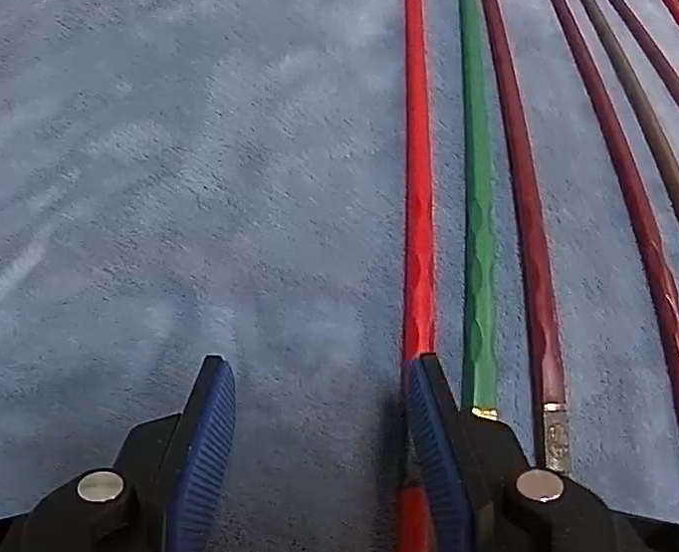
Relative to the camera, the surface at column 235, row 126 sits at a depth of 176 millimeters.
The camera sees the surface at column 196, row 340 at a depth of 150 millimeters.
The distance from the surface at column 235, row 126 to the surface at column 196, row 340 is 66 millimeters.
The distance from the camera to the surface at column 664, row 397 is 156 millimeters.
